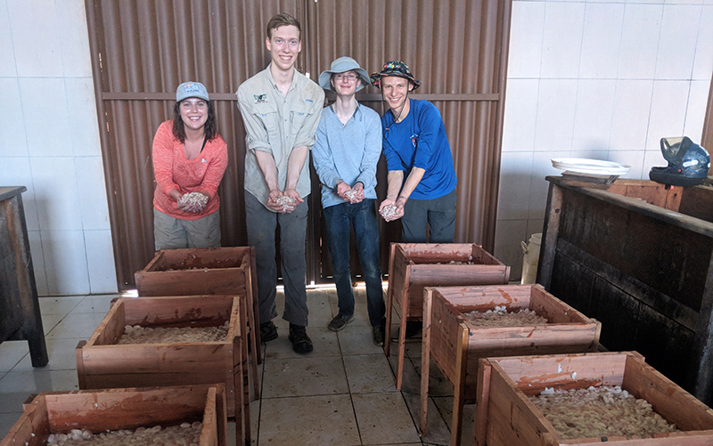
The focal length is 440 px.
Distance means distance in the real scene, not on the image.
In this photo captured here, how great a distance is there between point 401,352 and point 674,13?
335 centimetres

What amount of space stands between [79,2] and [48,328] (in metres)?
2.16

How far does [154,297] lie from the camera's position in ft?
5.31

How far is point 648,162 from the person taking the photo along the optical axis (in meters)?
3.60

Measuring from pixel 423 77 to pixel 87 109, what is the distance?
2402mm

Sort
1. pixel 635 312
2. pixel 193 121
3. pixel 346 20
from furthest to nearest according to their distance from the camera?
pixel 346 20 → pixel 193 121 → pixel 635 312

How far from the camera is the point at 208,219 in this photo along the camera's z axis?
100 inches

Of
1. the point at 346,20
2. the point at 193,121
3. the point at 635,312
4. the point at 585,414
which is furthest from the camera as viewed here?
the point at 346,20

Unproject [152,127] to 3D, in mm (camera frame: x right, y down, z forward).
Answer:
(-1450, -679, 3133)

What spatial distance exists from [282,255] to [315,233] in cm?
85

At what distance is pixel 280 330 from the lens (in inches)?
112

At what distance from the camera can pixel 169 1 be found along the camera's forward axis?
117 inches

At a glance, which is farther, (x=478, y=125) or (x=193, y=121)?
(x=478, y=125)

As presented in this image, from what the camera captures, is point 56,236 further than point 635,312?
Yes

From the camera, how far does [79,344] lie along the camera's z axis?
1.24 metres

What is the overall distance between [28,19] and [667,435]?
3914 mm

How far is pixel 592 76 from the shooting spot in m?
3.40

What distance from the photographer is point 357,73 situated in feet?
8.10

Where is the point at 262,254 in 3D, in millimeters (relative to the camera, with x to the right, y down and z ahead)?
(-537, 178, 2512)

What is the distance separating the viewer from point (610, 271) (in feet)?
7.07

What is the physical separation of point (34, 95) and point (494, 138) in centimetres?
332

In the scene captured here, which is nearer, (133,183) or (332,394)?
(332,394)

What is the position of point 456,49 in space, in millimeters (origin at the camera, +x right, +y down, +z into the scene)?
(743, -1287, 3260)
